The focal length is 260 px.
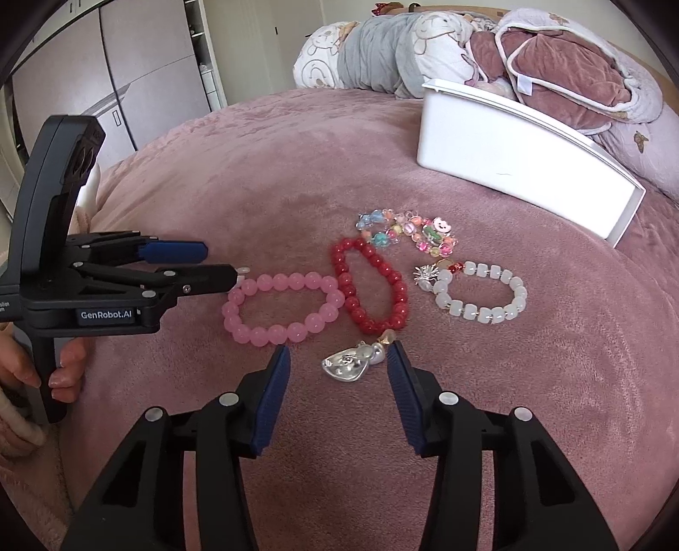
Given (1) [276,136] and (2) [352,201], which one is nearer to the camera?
(2) [352,201]

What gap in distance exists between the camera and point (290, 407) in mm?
123

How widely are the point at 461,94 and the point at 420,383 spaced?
247mm

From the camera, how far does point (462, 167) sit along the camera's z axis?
24.5cm

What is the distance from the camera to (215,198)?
0.221 metres

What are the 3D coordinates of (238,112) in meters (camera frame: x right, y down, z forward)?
(-0.391, -0.656, 0.799)

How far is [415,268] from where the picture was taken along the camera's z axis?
0.184 meters

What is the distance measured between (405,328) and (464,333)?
1.47 inches

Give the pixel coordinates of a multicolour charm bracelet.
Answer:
[408,231]

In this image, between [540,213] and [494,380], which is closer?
[494,380]

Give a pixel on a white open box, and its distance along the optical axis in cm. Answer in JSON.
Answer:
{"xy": [522, 140], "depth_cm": 18.4}

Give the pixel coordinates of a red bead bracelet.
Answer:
[369, 288]

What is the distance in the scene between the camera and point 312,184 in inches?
9.48

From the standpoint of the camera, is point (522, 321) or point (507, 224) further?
point (507, 224)

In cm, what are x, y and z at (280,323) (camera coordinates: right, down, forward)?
(-3.7, 2.6, 16.1)

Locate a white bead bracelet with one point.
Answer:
[482,293]

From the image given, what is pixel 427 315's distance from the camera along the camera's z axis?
158 mm

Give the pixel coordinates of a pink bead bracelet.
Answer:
(282, 307)

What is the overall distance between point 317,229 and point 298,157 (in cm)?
10.8

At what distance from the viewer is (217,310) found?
0.551 ft

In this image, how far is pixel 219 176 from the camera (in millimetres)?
240

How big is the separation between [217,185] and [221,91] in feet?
7.234
